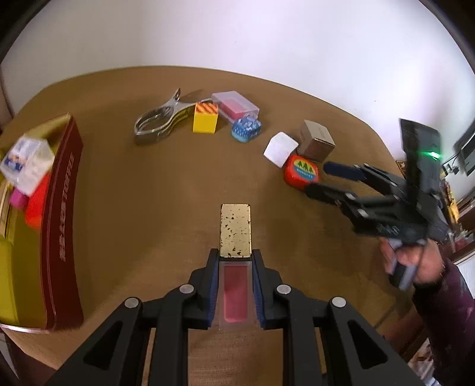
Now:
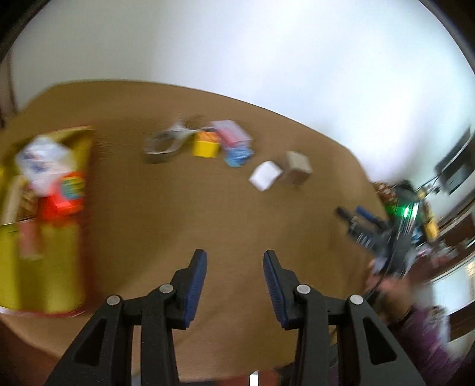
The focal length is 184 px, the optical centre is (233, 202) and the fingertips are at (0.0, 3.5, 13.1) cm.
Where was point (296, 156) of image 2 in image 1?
[314, 127]
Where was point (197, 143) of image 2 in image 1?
[193, 117]
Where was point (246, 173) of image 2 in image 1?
[254, 149]
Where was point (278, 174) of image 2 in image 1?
[293, 148]
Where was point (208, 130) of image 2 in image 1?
[207, 102]
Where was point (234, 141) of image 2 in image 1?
[237, 112]
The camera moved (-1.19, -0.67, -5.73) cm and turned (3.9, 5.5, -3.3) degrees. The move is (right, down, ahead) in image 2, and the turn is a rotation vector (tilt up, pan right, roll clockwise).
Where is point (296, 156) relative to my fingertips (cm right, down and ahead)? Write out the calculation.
In image 1: (314, 127)
Lens distortion: too large to triangulate
Estimated depth: about 31.7 cm
Right of the camera: about 11.6 cm
Down from the camera: about -8.5 cm
Offset = (right, down, depth) - fingertips = (11.6, -8.5, 31.7) - (0.0, 3.5, 13.1) = (11.6, -12.0, 18.6) cm
Between the fingers? no
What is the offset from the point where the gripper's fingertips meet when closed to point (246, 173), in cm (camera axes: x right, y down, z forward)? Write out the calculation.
In image 1: (254, 149)
Lens distortion: too large to triangulate
Estimated depth: about 31.1 cm
Right of the camera = (x - centre x) * depth / focal length = (246 - 233) * 31.1 / 184 = 2.2 cm
Down from the camera = (y - centre y) * depth / focal length = (173 - 202) * 31.1 / 184 = -4.9 cm
Offset = (right, down, depth) - fingertips = (2.2, -4.9, 31.1) - (0.0, 3.5, 13.1) = (2.2, -8.4, 18.0) cm
Between the fingers? no
